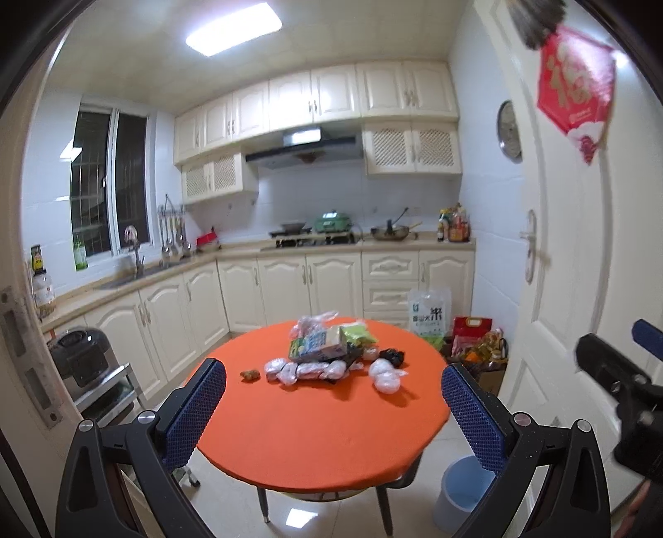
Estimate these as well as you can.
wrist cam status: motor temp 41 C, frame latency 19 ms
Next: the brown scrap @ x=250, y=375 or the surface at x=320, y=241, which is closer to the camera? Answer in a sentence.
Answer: That's the brown scrap @ x=250, y=375.
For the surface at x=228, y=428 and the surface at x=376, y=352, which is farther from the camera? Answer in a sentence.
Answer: The surface at x=376, y=352 is further.
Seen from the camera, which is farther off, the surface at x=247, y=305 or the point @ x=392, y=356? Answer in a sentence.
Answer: The surface at x=247, y=305 is farther.
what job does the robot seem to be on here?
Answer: It looks like it's about to pick up or clear the bagged items on the table.
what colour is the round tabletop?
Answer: Orange
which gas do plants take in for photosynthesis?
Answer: Carbon dioxide
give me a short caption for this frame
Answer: A two-fingered gripper faces a round table with groceries on it in a kitchen with pale cabinets.
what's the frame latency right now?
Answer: The frame latency is 19 ms.
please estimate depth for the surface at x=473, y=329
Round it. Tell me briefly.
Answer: Approximately 1.4 m.
